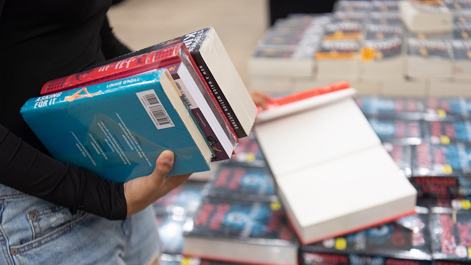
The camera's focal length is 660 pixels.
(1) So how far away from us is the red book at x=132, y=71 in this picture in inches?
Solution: 27.7 inches
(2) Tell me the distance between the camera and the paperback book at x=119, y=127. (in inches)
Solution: 28.5 inches
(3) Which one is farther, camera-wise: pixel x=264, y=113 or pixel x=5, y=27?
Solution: pixel x=264, y=113
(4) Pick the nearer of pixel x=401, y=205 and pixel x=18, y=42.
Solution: pixel x=18, y=42
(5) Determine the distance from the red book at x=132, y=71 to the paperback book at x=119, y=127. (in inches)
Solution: 2.6 inches
